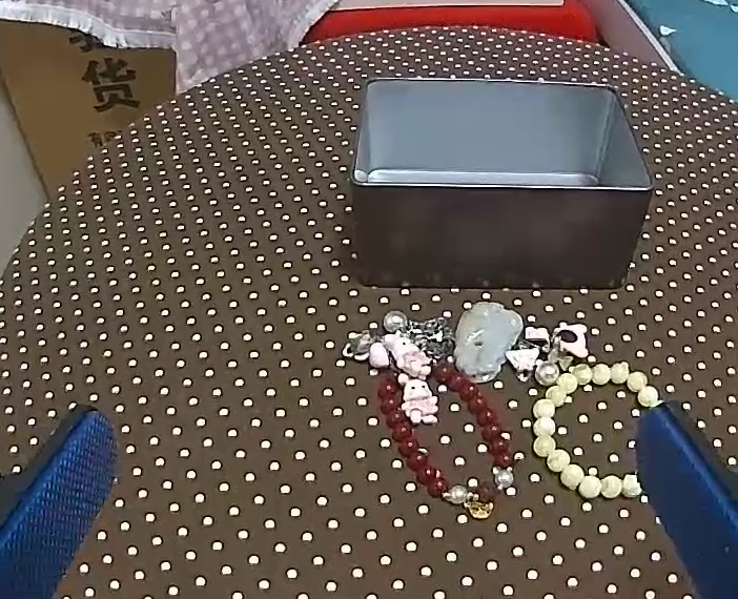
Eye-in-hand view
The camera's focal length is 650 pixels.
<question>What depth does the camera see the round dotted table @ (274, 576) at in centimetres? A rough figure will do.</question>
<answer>Approximately 25 cm.</answer>
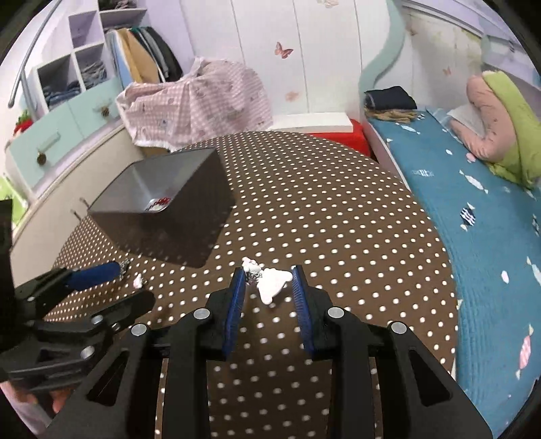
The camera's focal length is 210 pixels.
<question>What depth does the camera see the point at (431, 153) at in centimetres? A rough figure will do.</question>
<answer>Approximately 72 cm.</answer>
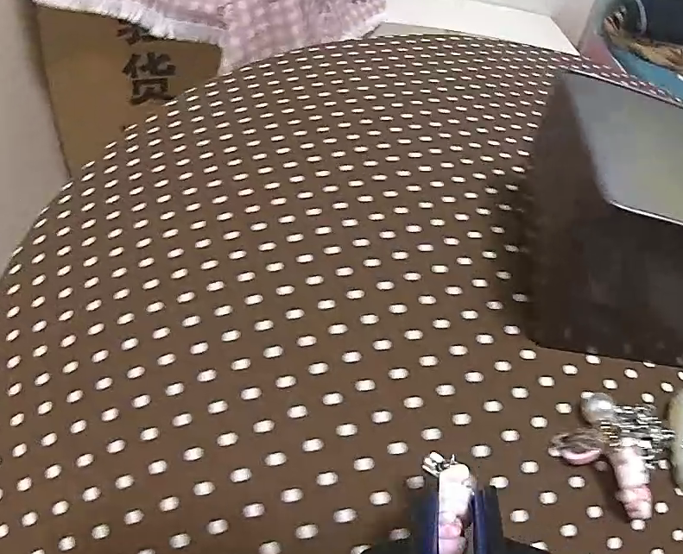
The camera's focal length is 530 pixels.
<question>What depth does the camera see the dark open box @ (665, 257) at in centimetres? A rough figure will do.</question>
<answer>Approximately 14 cm.</answer>
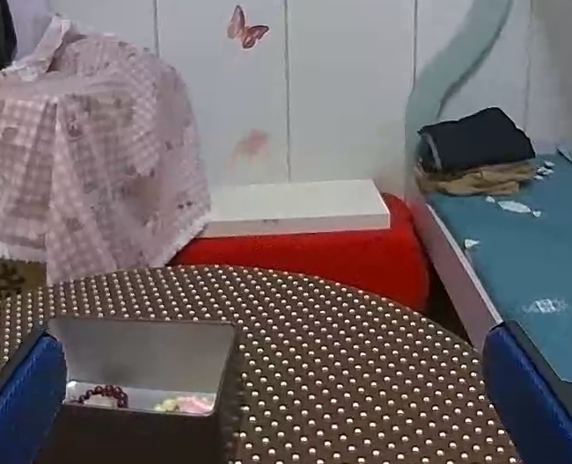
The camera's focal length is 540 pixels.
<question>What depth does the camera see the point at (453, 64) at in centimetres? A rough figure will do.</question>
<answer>Approximately 161 cm.</answer>
